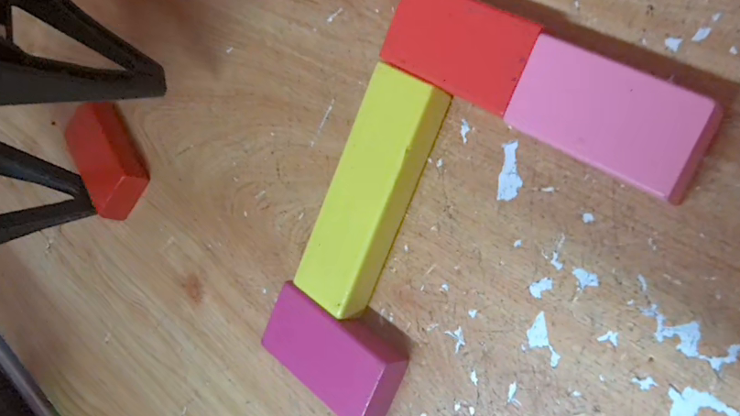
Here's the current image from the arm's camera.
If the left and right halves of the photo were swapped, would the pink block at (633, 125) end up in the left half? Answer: Yes
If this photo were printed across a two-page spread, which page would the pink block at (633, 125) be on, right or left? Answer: Right
